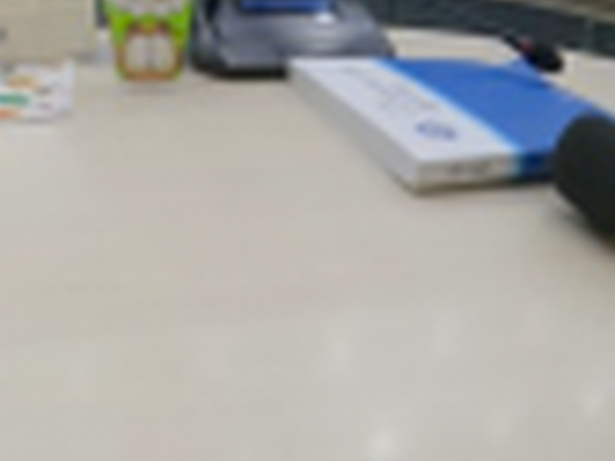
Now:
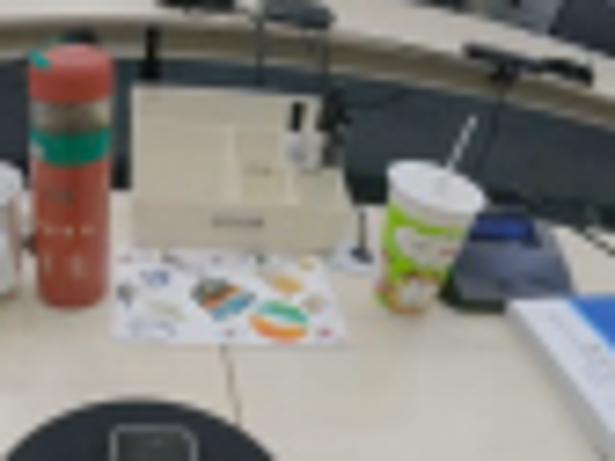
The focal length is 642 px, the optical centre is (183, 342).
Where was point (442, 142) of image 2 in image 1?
hidden
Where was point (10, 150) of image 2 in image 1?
out of view
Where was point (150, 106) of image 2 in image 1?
out of view
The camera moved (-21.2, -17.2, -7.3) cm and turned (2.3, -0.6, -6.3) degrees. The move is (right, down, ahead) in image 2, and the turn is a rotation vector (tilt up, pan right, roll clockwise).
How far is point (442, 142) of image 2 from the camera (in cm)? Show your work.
In image 1: hidden, so can't triangulate
Depth ≈ 228.0 cm
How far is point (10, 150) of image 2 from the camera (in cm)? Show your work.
In image 1: out of view, so can't triangulate
Depth ≈ 177.8 cm
